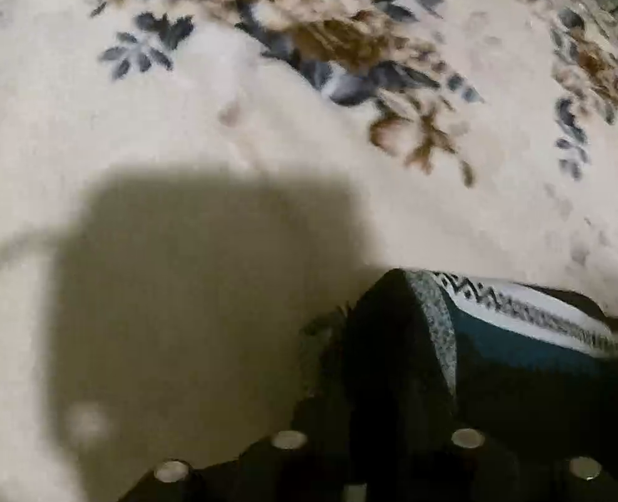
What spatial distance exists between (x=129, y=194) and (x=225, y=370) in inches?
2.59

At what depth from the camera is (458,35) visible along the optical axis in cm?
22.6

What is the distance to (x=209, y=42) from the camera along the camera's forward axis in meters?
0.146

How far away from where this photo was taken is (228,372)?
116mm

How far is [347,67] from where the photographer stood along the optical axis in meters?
0.173

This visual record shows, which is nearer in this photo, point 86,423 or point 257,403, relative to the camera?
point 86,423

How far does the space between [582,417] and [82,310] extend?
0.238 m

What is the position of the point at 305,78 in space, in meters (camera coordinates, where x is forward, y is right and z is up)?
(0.160, -0.004, 0.077)

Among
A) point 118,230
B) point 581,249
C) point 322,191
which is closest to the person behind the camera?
point 118,230

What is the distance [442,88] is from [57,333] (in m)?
0.221

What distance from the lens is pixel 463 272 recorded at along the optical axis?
0.168 metres

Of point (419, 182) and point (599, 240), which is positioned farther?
point (599, 240)

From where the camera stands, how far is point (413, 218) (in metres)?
0.164

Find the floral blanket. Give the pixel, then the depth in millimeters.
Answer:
(118, 184), 118 millimeters

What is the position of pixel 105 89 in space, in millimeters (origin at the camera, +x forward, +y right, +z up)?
(123, -80, 61)

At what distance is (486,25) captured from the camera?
0.816 ft

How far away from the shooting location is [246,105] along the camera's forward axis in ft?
0.475

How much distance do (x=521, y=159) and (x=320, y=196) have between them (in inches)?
6.04

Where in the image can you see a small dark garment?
[525,347]
